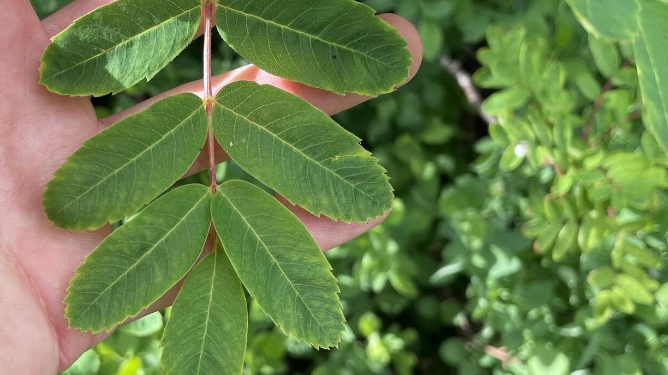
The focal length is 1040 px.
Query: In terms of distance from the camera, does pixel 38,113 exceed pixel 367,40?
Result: yes
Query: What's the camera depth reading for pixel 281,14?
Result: 234 mm
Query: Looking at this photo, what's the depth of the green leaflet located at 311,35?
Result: 232 mm
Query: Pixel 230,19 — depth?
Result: 240 mm
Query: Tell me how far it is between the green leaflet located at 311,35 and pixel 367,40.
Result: 13 mm
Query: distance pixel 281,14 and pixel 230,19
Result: 13 mm
